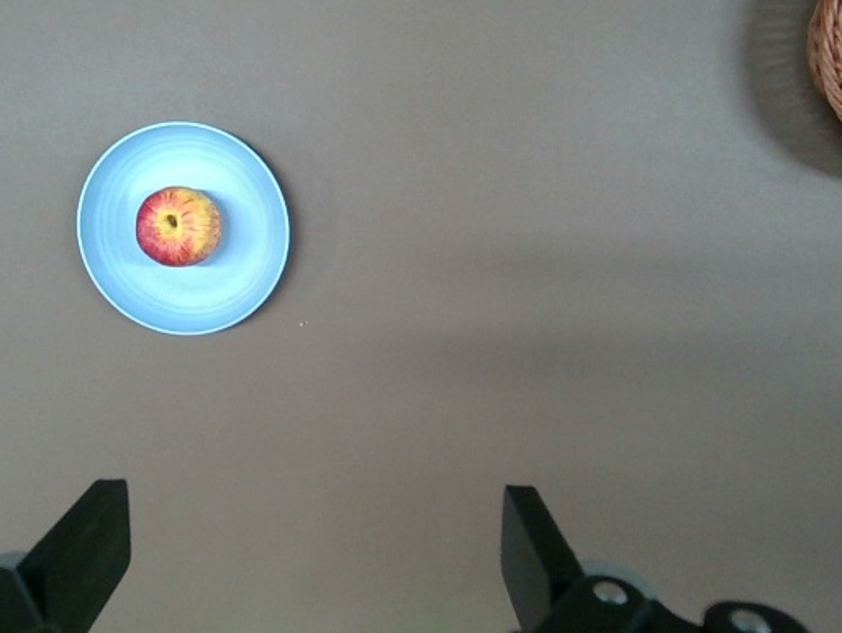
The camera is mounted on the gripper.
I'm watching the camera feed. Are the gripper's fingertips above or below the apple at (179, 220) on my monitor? below
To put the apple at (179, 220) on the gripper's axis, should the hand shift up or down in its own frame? up
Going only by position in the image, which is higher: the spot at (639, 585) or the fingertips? the fingertips
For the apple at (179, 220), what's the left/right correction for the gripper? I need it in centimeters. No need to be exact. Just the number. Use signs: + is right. -15
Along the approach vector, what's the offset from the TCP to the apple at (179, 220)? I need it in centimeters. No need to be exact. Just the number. 40
